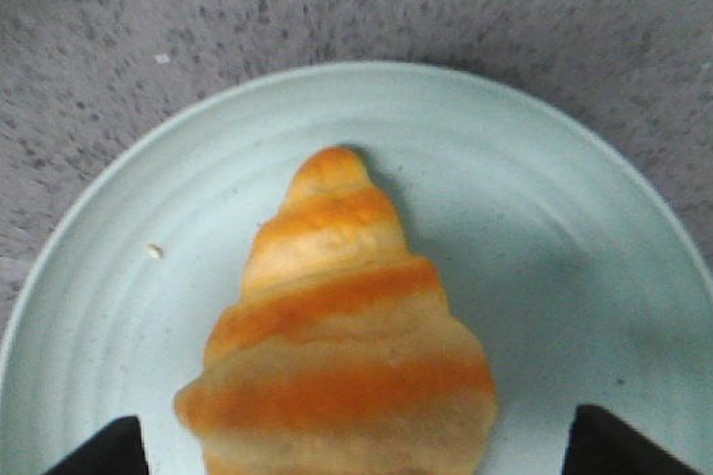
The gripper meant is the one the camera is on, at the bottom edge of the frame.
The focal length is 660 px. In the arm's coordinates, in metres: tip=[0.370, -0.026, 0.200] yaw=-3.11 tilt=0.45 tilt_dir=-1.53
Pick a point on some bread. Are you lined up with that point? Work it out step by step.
Bread: at (339, 403)
Where the gripper would land: (368, 428)
Offset right in the image ≈ -0.007 m
Offset up in the image ≈ 0.006 m
Image right, in the arm's axes = (cos(yaw), sin(yaw)) = (cos(-3.11), sin(-3.11)) = (-1.000, -0.032)
Image up, in the arm's axes = (-sin(yaw), cos(yaw)) = (0.032, -1.000)
Move = offset right × image right + offset up × image up = -0.007 × (-1.000, -0.032) + 0.006 × (0.032, -1.000) = (0.007, -0.006) m
Target = tip + move = (0.370, -0.026) + (0.007, -0.006) = (0.377, -0.032) m
Length of the move = √(0.007² + (-0.006)²) = 0.009 m
Lined up (within 0.02 m)? 0.009 < 0.02, so yes
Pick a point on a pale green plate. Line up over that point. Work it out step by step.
Pale green plate: at (577, 225)
Where the gripper would land: (368, 428)
Offset right in the image ≈ 0.067 m
Offset up in the image ≈ 0.054 m
Image right, in the arm's axes = (cos(yaw), sin(yaw)) = (cos(-3.11), sin(-3.11)) = (-1.000, -0.032)
Image up, in the arm's axes = (-sin(yaw), cos(yaw)) = (0.032, -1.000)
Move = offset right × image right + offset up × image up = 0.067 × (-1.000, -0.032) + 0.054 × (0.032, -1.000) = (-0.065, -0.056) m
Target = tip + move = (0.370, -0.026) + (-0.065, -0.056) = (0.305, -0.082) m
Length of the move = √((-0.065)² + (-0.056)²) = 0.086 m
Lined up before the move (within 0.02 m)? 0.086 ≥ 0.02, so no
